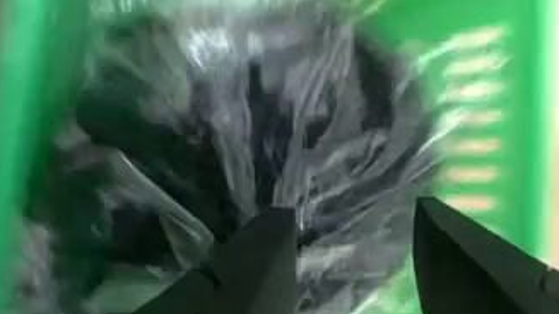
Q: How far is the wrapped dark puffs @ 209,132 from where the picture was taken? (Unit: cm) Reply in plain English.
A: The wrapped dark puffs @ 209,132 sits 10.4 centimetres from the camera.
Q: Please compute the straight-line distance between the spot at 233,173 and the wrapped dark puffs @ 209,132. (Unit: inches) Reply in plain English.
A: The real-world distance between the spot at 233,173 and the wrapped dark puffs @ 209,132 is approximately 0.4 inches.
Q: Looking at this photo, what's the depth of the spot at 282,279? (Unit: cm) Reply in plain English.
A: The spot at 282,279 is at a depth of 8.5 centimetres.
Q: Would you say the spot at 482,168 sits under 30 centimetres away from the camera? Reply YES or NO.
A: YES
